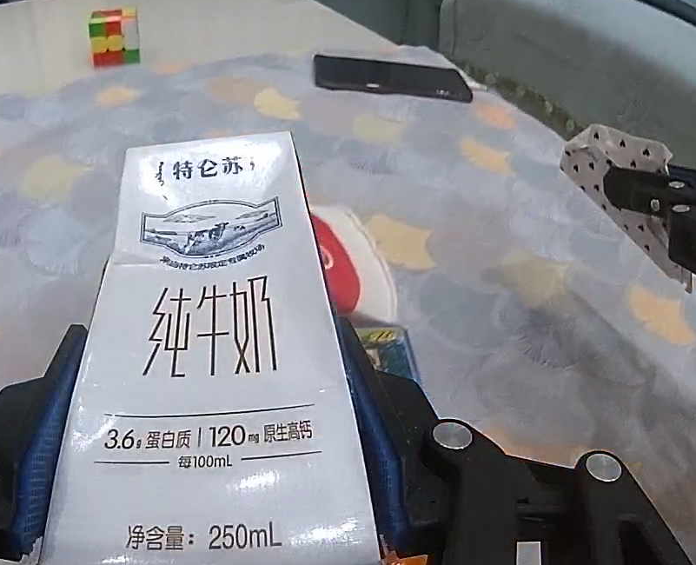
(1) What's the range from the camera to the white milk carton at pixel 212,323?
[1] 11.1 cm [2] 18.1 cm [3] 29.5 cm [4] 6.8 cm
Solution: 1
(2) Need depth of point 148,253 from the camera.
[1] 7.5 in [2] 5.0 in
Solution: 2
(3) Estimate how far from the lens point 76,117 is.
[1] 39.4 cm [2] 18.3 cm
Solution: 1
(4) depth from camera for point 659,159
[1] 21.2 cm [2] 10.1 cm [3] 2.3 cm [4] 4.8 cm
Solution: 1
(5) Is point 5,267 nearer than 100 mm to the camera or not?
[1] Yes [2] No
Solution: 2
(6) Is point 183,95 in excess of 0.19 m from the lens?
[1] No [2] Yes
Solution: 2
